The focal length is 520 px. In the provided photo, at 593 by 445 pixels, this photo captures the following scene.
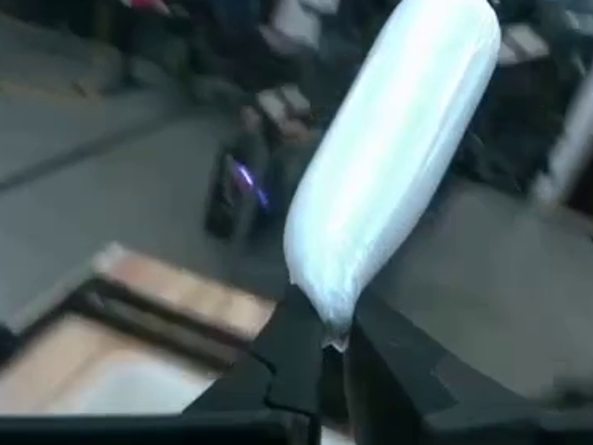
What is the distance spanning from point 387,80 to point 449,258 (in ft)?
10.750

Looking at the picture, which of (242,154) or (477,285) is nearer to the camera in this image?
(242,154)

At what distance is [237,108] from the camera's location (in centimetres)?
459.5

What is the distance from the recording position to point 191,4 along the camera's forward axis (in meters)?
4.471

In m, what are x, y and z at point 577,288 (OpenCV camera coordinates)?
(1.802, 0.425, 3.331)

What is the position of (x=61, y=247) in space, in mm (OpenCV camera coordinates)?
(-1044, 110, 2278)

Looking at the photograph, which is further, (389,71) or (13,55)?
(13,55)

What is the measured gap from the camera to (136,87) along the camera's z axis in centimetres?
463.6

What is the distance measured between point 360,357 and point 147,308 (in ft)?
2.280

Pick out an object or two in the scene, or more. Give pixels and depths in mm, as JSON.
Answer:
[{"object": "roll", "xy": [389, 143], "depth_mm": 105}]

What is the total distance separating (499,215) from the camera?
4189 millimetres

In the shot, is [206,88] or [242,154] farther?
[206,88]

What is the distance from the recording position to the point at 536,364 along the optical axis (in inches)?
97.15

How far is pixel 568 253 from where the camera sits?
3834 millimetres

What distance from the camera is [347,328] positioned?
0.297 ft

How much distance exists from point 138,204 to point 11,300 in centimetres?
99.8

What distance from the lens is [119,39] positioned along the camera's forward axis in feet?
15.211

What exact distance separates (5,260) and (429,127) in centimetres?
234.5
